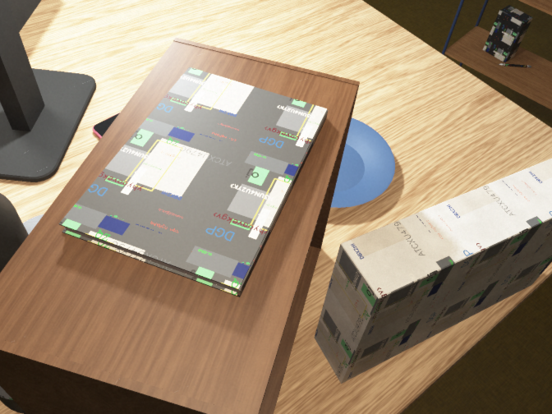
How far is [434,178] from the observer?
0.741 meters

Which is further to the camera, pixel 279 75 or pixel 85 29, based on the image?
pixel 85 29

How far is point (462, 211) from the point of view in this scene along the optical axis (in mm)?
466

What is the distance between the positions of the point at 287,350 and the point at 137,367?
29.7cm

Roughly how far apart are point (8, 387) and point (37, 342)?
8.2 cm

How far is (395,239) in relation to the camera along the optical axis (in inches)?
17.36

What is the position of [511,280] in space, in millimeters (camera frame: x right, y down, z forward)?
(260, 81, 569)

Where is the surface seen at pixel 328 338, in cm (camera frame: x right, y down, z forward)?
(5.4, 13.5, 53.4)

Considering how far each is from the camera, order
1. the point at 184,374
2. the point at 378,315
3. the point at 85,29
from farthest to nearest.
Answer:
the point at 85,29, the point at 378,315, the point at 184,374

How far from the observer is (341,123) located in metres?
0.419

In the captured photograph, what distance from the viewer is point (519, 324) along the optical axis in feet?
4.998

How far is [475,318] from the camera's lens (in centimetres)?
60.4

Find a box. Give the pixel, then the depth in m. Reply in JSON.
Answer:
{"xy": [451, 261], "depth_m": 0.430}

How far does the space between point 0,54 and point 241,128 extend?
1.337ft

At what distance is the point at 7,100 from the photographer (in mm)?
692

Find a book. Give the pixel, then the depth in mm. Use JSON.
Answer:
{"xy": [201, 180], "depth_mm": 359}

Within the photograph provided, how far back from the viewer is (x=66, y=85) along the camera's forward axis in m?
0.797

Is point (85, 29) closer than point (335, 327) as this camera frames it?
No

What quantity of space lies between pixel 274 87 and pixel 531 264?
1.133ft
